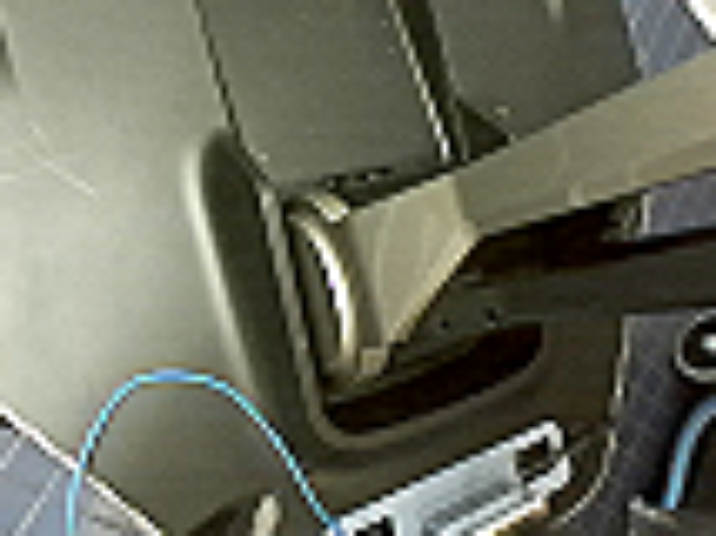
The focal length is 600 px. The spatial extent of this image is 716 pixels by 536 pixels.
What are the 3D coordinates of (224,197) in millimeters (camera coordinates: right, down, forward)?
(-84, -44, 378)

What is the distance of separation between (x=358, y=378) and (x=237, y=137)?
19.2 centimetres

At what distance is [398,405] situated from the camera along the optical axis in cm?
42.9

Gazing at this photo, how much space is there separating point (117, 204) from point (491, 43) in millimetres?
334

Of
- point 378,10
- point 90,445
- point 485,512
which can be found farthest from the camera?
point 378,10

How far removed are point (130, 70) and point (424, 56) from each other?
0.789 feet

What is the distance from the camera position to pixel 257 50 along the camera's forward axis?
1.491ft

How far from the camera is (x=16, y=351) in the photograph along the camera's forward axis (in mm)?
328

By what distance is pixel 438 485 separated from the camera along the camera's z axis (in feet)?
1.429

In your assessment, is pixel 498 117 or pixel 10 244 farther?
pixel 498 117

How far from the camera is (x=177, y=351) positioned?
36.6 cm

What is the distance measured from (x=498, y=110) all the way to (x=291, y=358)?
11.13 inches

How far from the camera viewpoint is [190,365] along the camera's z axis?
1.207 ft

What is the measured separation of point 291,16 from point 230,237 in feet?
0.666

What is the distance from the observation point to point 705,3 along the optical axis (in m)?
0.936

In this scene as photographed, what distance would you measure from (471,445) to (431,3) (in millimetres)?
349

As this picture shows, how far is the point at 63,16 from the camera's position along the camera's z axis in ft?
1.199

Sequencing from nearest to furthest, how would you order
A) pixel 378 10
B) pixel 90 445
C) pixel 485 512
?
pixel 90 445 < pixel 485 512 < pixel 378 10

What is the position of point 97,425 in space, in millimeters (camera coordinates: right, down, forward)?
(-145, 87, 324)

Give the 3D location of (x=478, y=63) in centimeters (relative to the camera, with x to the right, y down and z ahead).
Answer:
(9.9, -16.8, 50.5)

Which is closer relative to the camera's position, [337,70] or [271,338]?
[271,338]

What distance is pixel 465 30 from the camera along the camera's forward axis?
0.501 meters
